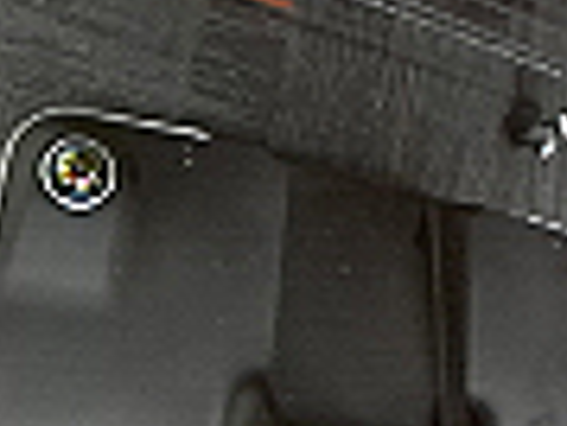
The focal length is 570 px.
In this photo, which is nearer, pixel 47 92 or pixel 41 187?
pixel 41 187

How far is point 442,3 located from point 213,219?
0.66 metres

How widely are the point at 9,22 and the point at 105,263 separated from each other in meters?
0.43

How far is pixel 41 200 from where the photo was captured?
0.40 metres

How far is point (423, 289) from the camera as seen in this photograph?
1.834 ft

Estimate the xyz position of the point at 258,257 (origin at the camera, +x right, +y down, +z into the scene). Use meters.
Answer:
(-0.021, 0.036, 0.461)

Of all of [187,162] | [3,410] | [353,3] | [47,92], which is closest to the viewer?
[3,410]

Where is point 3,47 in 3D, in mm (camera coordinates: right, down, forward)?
(-337, -199, 673)

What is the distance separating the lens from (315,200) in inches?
21.47

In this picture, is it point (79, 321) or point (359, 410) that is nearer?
point (79, 321)

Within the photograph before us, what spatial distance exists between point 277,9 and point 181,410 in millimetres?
605

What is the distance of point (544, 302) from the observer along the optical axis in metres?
0.57

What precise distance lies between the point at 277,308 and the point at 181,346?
102 millimetres

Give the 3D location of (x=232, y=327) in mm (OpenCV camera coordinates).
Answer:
(-40, 89, 436)

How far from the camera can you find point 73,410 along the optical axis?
37.4 cm

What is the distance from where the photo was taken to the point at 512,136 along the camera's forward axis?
3.165ft

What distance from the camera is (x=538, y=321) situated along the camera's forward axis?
56.3 cm

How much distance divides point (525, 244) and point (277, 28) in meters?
0.45

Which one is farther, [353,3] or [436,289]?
[353,3]

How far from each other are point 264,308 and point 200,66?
430mm

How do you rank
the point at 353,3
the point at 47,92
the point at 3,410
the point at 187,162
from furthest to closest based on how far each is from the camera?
the point at 353,3 > the point at 47,92 > the point at 187,162 > the point at 3,410

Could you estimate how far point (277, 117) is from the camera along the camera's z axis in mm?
806

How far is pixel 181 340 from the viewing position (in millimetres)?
417
